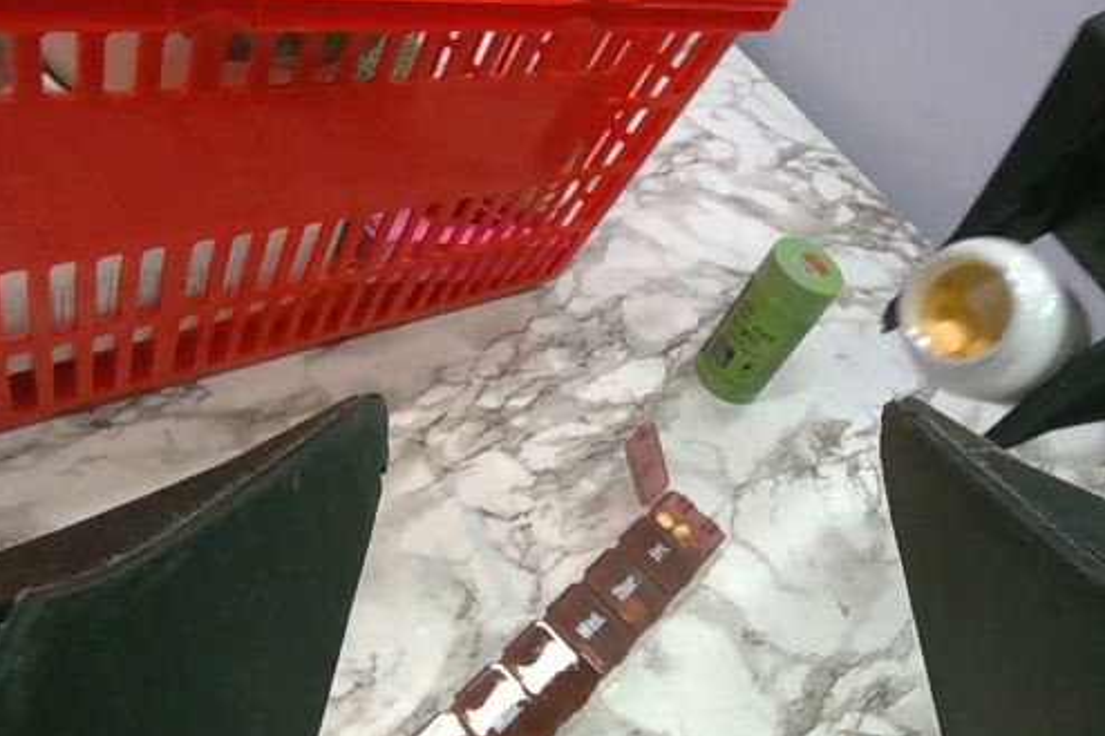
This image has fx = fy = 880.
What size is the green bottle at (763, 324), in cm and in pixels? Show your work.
Physical size ~ 11.5 cm
Opposite edges: (712, 392), (819, 252)
Size in the image = sqrt((819 - 712)**2 + (392 - 252)**2) = 176 px
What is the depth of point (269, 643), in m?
0.107
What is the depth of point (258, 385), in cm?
43.1
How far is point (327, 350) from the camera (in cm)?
46.3
